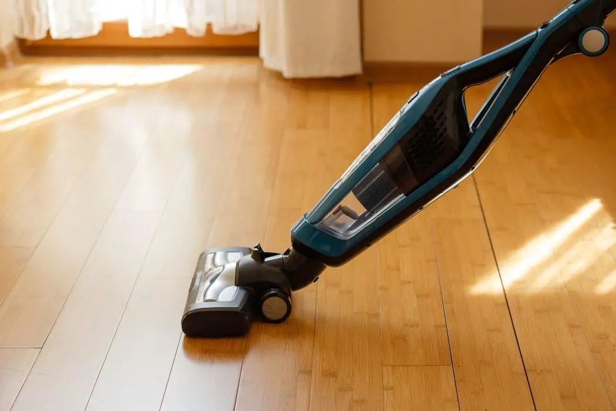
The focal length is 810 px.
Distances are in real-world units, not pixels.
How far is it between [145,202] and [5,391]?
81 cm

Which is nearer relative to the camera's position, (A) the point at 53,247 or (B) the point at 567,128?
(A) the point at 53,247

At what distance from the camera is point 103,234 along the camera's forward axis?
2064mm

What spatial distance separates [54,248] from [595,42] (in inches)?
53.2

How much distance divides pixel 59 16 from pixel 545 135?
1950 millimetres

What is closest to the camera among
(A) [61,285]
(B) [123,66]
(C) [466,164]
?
(C) [466,164]

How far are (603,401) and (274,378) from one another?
60 centimetres

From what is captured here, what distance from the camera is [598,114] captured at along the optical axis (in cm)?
275

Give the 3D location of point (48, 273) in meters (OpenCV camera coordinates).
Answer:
(-0.61, 0.16, 1.90)

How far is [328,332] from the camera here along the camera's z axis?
1.67 m

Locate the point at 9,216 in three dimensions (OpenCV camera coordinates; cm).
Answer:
(-80, 3, 217)

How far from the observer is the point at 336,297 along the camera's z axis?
1.79 metres

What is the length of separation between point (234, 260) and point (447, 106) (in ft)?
2.08

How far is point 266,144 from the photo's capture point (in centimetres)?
260

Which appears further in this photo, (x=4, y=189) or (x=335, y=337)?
(x=4, y=189)

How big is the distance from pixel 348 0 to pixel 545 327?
5.55 ft

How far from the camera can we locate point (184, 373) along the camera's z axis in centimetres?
155

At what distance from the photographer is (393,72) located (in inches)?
125

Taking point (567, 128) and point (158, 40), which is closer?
point (567, 128)

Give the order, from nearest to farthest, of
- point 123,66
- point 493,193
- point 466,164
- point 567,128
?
point 466,164, point 493,193, point 567,128, point 123,66

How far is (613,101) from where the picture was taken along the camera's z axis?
2.85m

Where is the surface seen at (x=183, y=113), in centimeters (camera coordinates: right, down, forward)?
(-44, -33, 286)

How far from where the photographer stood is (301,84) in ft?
10.3
